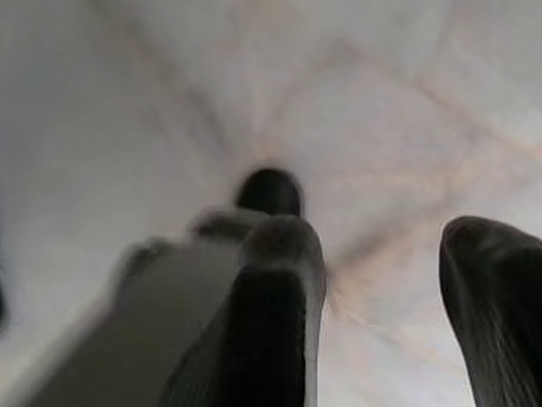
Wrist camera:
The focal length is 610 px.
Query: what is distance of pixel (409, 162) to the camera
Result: 62.4 cm.
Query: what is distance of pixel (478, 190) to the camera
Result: 62.4 cm.
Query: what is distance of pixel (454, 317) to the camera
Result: 9.4 cm.
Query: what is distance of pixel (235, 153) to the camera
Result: 62.7 cm.
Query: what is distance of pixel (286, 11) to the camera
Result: 61.7 cm.
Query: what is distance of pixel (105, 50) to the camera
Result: 62.4 cm.
